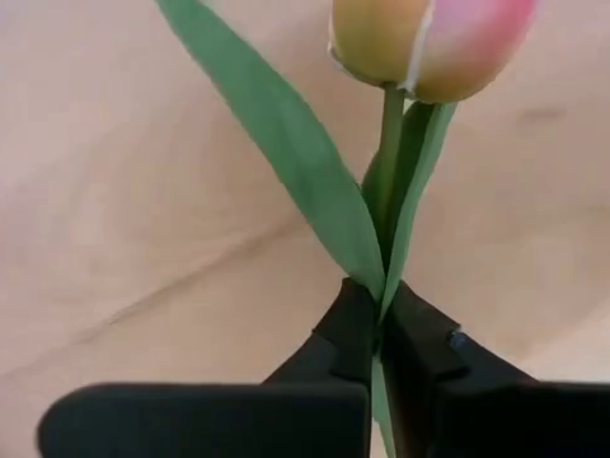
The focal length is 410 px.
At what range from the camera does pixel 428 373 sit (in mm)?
62

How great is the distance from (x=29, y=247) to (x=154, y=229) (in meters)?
0.037

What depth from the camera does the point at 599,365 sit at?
0.161 meters

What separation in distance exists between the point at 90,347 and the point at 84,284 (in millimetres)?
22

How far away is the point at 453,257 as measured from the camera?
0.144m

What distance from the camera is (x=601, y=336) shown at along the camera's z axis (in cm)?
15.8

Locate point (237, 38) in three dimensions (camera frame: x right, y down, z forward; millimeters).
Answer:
(-19, -55, 121)

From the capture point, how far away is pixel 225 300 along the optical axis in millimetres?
141

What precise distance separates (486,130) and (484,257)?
45 millimetres

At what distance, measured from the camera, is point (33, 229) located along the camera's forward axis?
13.1cm

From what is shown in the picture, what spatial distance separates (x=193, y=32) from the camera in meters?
0.120

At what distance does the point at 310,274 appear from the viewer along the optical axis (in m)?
0.141

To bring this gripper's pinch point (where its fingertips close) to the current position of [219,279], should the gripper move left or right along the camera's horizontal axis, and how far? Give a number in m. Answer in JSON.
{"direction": "left", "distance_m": 0.047}

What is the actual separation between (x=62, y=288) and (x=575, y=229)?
7.03 inches

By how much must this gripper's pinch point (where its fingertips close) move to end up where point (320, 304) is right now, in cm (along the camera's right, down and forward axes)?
(-1.3, 0.6, 3.6)

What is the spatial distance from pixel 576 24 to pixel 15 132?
177 mm

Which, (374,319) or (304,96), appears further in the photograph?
(304,96)

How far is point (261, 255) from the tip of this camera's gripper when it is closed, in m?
0.046

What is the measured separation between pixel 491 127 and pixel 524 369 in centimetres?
9.7

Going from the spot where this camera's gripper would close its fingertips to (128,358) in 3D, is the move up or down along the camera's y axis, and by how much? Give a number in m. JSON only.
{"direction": "down", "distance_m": 0.023}

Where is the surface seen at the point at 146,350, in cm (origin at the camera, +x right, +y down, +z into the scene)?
(-5.3, 4.1, 14.3)

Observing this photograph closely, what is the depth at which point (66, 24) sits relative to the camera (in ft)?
0.390

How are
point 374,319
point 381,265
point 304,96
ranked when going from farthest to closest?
point 304,96 → point 381,265 → point 374,319

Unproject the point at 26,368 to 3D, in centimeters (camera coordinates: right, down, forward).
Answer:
(-9.1, 4.6, 14.1)

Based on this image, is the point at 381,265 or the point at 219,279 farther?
the point at 219,279

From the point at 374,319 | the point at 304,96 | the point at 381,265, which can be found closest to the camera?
the point at 374,319

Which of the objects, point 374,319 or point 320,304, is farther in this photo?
point 320,304
